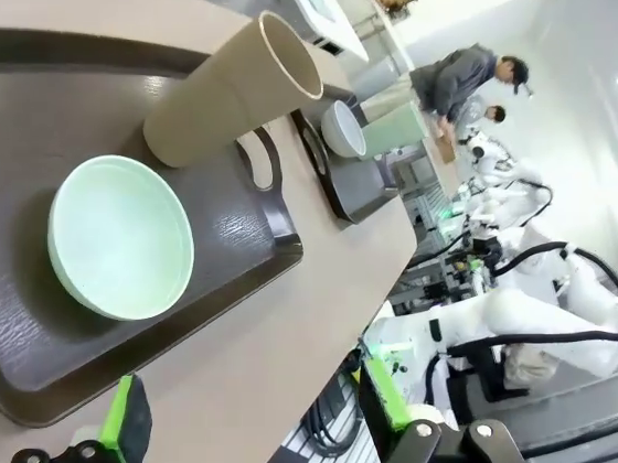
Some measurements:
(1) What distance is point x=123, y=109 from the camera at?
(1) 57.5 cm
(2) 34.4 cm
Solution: (2) 34.4 cm
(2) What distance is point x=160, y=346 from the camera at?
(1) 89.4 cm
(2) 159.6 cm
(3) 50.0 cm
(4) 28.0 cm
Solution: (4) 28.0 cm
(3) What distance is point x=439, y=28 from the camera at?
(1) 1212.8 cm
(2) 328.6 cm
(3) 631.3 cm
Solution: (2) 328.6 cm
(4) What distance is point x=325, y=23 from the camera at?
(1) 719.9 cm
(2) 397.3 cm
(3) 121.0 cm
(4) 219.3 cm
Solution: (3) 121.0 cm
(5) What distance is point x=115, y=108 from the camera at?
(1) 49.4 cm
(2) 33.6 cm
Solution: (2) 33.6 cm
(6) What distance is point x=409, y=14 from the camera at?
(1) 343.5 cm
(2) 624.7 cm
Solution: (1) 343.5 cm
